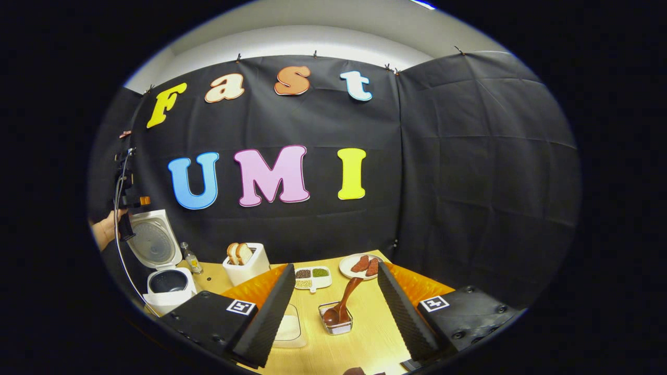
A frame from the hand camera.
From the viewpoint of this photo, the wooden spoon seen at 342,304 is 34.0 cm away.
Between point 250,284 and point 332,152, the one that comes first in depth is point 250,284.
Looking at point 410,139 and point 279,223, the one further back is point 410,139.
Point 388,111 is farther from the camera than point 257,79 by 30.2 cm.
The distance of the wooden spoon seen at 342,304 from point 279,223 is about 56.5 cm.
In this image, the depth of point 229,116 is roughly 65.7 cm.
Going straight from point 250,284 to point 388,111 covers 118.5 cm.
